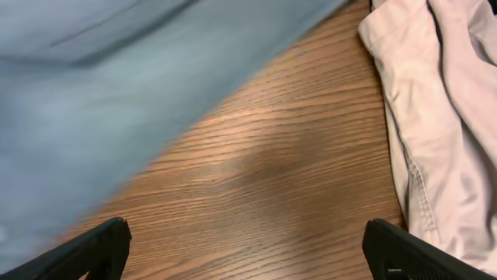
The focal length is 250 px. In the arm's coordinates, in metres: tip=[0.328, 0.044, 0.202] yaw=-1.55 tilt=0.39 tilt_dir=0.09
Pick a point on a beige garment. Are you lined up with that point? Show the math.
Beige garment: pixel (432, 47)
Where the gripper would land: (251, 160)
Error right in the picture ~ 0.176 m
Error up in the picture ~ 0.120 m
Picture right, in the arm's axes = (cos(yaw), sin(yaw)) = (cos(-1.55), sin(-1.55)) = (0.021, -1.000)
Picture up, in the arm's axes = (-sin(yaw), cos(yaw)) = (1.000, 0.021)
Move = error right * picture right + error up * picture up = 0.176 * (0.021, -1.000) + 0.120 * (1.000, 0.021) = (0.124, -0.173) m
Goal = tip + move = (0.328, 0.044) + (0.124, -0.173) = (0.452, -0.129) m
Length of the move = sqrt(0.124**2 + (-0.173)**2) = 0.213 m
Lined up (within 0.02 m)? 0.213 >= 0.02, so no
